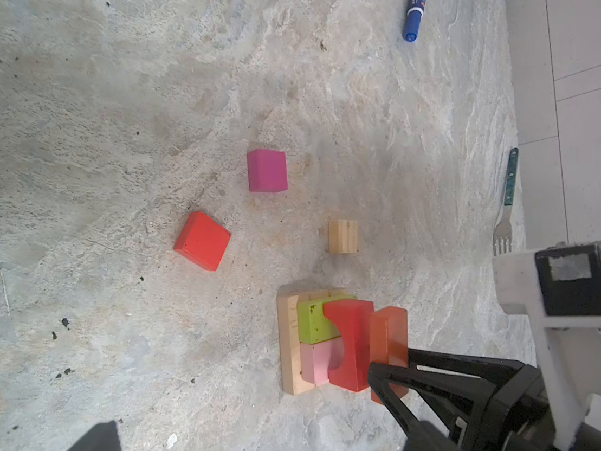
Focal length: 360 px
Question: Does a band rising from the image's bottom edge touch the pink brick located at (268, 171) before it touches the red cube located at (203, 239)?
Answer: No.

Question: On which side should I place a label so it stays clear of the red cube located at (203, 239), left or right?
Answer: Right.

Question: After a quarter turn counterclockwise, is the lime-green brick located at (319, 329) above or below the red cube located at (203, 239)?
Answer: Above.

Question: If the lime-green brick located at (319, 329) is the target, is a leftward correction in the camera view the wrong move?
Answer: Yes.

